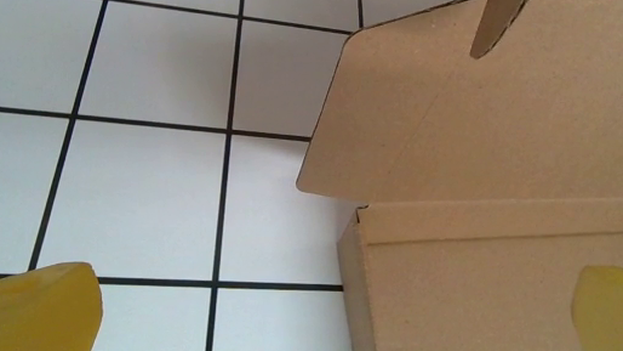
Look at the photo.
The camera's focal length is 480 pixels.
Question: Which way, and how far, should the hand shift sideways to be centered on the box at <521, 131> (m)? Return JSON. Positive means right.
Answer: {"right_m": 0.089}

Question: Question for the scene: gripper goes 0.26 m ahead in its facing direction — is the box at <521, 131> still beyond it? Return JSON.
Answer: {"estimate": false}

